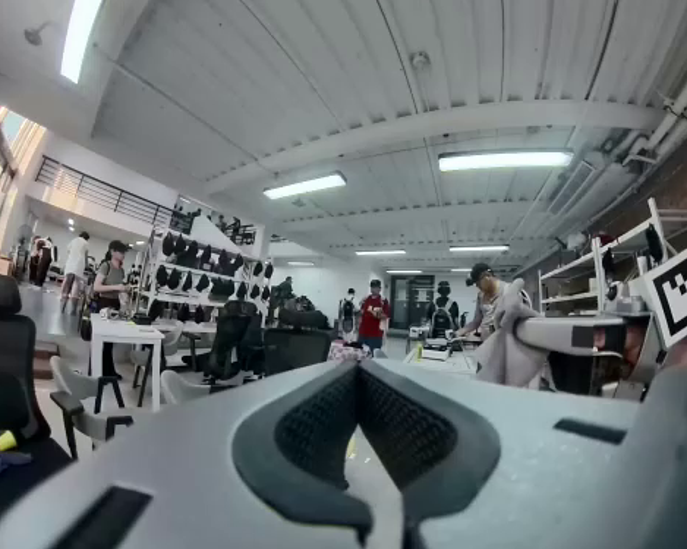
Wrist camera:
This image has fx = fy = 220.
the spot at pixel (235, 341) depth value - 2.3 m.
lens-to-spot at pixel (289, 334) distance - 1.7 m.
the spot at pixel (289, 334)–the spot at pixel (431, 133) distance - 2.1 m.
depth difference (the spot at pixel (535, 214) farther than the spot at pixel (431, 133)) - 1.3 m.
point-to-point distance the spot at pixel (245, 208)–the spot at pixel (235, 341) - 2.8 m.
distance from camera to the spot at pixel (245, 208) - 4.1 m.
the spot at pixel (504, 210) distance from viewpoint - 3.0 m.
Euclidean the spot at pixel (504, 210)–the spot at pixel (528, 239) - 2.1 m.
